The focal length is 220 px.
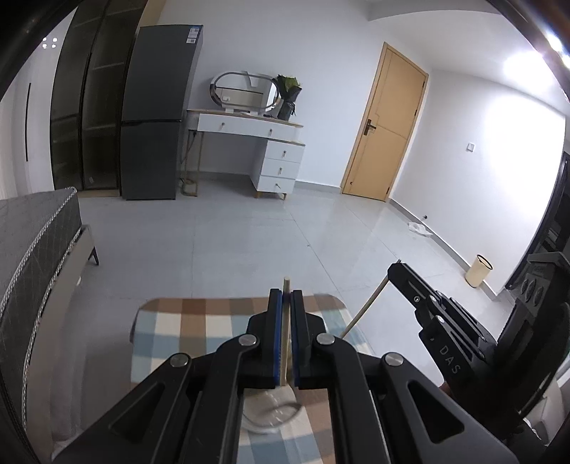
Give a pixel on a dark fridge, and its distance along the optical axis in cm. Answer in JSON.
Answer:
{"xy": [156, 114], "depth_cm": 114.6}

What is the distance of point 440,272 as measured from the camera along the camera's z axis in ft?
5.625

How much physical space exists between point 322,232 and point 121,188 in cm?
171.7

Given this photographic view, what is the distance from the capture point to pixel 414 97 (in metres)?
2.122

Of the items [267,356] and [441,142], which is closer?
[267,356]

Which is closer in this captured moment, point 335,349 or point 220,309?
point 335,349

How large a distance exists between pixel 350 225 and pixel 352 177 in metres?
0.991

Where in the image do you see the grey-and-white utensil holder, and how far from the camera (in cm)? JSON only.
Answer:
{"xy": [272, 415], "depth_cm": 26.0}

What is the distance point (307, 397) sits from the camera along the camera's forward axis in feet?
1.260

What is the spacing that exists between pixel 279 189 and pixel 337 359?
6.454ft

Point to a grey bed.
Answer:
(32, 242)

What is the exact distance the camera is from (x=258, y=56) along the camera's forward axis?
1.483 m

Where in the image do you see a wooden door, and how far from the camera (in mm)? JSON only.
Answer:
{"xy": [384, 125], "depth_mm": 2317}

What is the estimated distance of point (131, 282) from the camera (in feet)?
2.899

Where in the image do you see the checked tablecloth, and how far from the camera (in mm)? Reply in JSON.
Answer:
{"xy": [199, 321], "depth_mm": 480}

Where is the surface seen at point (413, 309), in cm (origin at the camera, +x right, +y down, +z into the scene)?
(85.2, 43.3, 122.0)

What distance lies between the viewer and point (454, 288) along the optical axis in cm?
154.0

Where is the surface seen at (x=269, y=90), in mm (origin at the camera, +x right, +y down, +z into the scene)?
(-138, -1447, 1711)

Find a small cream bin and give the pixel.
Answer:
(479, 269)

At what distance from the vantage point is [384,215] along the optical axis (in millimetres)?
2563

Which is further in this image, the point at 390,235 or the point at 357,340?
the point at 390,235

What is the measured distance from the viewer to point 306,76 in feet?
5.671

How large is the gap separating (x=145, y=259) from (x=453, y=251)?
3012mm
